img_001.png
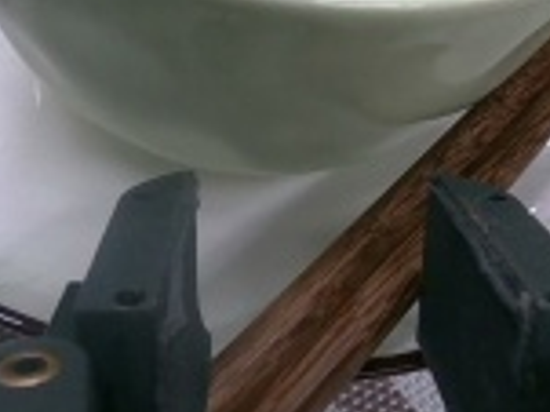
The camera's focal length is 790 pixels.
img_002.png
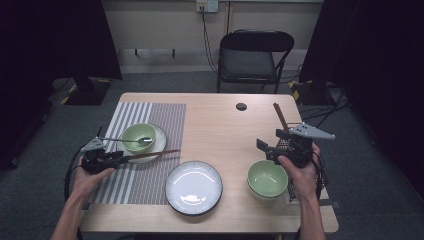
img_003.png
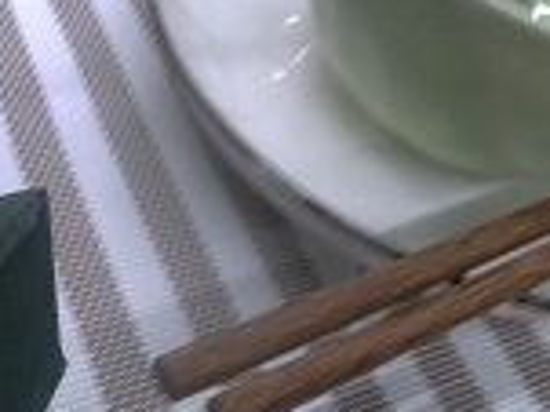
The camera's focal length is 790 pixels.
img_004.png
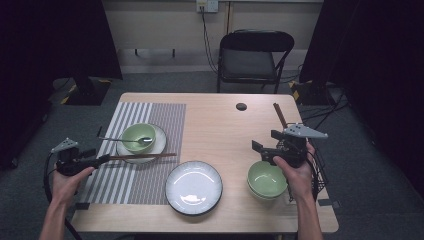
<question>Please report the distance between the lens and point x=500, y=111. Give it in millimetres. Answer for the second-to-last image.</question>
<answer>162 millimetres</answer>
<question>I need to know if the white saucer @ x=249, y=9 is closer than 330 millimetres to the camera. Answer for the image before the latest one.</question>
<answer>yes</answer>
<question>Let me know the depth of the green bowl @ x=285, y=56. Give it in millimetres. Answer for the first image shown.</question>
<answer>97 millimetres</answer>
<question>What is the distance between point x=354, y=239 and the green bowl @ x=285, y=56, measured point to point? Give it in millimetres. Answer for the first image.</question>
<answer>25 millimetres</answer>
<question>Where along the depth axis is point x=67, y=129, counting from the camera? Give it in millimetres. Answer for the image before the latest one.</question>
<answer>197 millimetres</answer>
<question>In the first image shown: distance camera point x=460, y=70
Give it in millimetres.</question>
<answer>110 millimetres</answer>
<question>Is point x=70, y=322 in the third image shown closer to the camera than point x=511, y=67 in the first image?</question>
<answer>no</answer>
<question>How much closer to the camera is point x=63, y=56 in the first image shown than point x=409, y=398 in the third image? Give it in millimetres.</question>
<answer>63 millimetres</answer>
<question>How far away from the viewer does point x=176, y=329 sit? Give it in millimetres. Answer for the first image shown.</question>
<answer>75 millimetres</answer>
